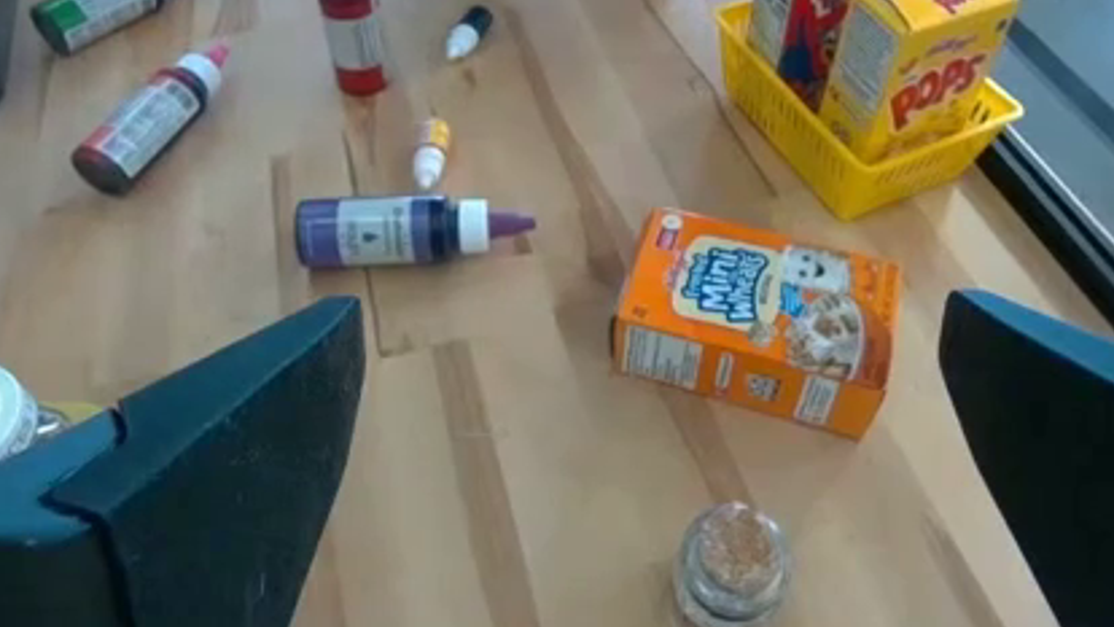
Prompt: Do you know how wide the cereal box seen at (754, 316) is?
Response: 0.080 m

Prompt: Please determine how far apart the cereal box seen at (754, 316) and the small jar seen at (733, 561) are.
Response: 0.116 m

Prompt: Pick the farther one: the yellow basket or the cereal box seen at (754, 316).
Response: the yellow basket

